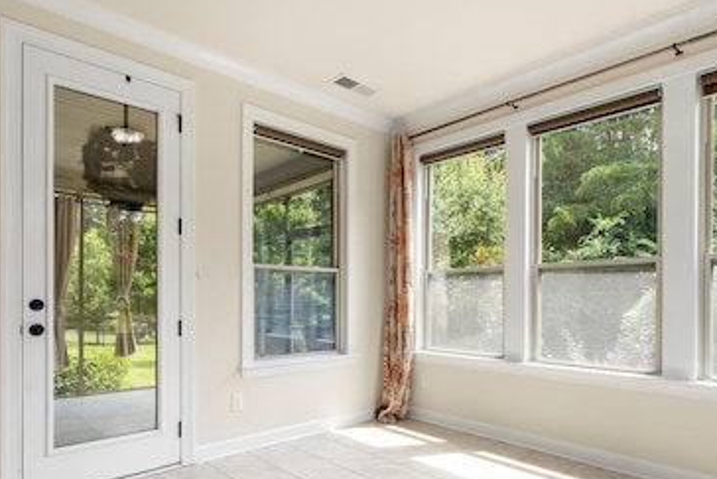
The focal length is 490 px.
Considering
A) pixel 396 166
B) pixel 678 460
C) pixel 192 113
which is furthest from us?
pixel 396 166

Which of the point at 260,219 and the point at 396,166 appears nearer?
the point at 260,219

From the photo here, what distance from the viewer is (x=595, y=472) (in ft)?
9.46

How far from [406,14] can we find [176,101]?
5.16ft

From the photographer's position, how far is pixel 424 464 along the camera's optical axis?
10.1 ft

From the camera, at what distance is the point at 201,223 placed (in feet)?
11.2

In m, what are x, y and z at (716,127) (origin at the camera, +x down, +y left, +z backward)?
(-0.64, -2.11, -2.87)

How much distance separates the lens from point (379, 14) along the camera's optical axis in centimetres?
307

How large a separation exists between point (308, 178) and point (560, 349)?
244 centimetres

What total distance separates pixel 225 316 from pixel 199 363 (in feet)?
1.22

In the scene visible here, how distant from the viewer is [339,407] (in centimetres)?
407

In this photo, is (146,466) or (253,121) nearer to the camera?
(146,466)

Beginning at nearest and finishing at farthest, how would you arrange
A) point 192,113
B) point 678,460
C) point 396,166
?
point 678,460 → point 192,113 → point 396,166

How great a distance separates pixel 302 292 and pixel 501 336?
168 cm

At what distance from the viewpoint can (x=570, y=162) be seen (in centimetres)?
356

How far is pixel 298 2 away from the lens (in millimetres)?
2975

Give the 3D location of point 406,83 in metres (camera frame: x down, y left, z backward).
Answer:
(-1.17, -0.39, -3.98)

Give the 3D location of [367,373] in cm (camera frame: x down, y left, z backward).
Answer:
(126, -9, -433)

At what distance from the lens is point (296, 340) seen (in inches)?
157

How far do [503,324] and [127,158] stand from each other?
2.91m

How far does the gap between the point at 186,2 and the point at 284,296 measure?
205 centimetres

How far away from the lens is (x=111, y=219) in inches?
120

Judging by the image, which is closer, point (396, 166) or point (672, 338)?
point (672, 338)
